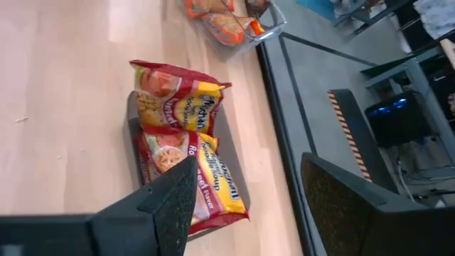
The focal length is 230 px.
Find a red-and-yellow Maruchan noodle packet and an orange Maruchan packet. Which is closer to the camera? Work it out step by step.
Red-and-yellow Maruchan noodle packet: at (179, 93), depth ≈ 27.5 cm
Orange Maruchan packet: at (228, 27), depth ≈ 46.7 cm
Compare the depths: 27.5 < 46.7
Answer: red-and-yellow Maruchan noodle packet
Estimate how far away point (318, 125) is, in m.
2.057
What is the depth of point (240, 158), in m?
0.444
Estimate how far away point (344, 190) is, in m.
0.072
